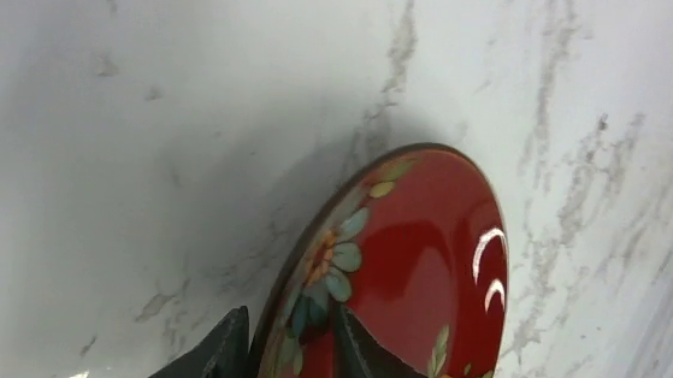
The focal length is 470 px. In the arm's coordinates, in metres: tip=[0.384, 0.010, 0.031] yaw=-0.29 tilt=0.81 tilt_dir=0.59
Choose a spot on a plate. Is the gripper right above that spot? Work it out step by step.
Plate: pixel (408, 260)
Spot straight below the gripper: (289, 319)
Error right in the picture: about 0.056 m
Error up in the picture: about 0.009 m
Picture right, in the arm's axes = (cos(yaw), sin(yaw)) = (cos(-0.29), sin(-0.29)) = (0.958, -0.286)
Picture up, in the arm's axes = (-sin(yaw), cos(yaw)) = (0.286, 0.958)
Move = error right * picture right + error up * picture up = 0.056 * (0.958, -0.286) + 0.009 * (0.286, 0.958) = (0.056, -0.007) m
New position = tip + move = (0.384, 0.010) + (0.056, -0.007) = (0.440, 0.003) m
Distance to move = sqrt(0.056^2 + (-0.007)^2) = 0.056 m
Lined up (within 0.02 m)? 0.056 >= 0.02, so no
